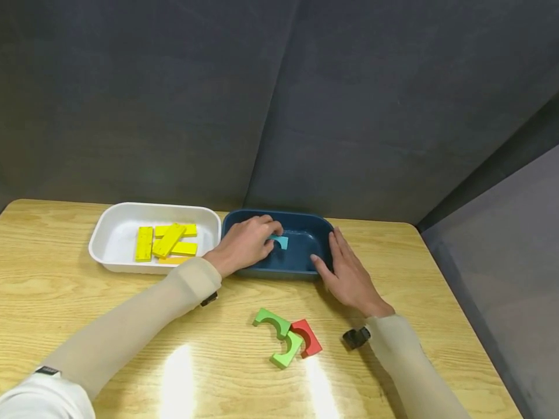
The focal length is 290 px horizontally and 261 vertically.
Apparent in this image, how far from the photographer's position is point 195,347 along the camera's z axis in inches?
18.45

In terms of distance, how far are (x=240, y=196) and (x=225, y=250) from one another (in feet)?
0.642

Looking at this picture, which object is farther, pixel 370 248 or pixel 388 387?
pixel 370 248

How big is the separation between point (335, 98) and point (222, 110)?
18.1 centimetres

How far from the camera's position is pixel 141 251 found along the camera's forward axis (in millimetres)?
549

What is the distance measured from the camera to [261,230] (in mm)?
484

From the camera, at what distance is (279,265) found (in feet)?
2.019

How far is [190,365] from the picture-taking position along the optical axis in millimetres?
448

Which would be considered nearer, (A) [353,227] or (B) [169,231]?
(B) [169,231]

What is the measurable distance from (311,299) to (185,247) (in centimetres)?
28.4

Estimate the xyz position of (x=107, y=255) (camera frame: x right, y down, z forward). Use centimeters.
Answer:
(-35.2, 10.5, 54.2)

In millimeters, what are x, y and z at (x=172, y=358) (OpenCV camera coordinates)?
(-174, 272, 449)

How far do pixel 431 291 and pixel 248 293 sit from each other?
0.396 meters

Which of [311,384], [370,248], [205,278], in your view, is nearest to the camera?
[205,278]

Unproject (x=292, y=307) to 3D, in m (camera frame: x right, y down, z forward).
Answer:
(0.023, 0.209, 0.558)

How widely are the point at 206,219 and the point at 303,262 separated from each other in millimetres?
243

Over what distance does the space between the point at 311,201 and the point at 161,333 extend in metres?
0.431

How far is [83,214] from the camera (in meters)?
0.607

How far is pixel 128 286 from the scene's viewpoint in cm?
51.3

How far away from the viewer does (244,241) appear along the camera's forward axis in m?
0.471

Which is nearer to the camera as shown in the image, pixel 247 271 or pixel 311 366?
pixel 311 366

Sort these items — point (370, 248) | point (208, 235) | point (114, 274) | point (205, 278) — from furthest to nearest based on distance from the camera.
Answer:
point (370, 248) > point (208, 235) > point (114, 274) > point (205, 278)

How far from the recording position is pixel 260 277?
0.584 meters
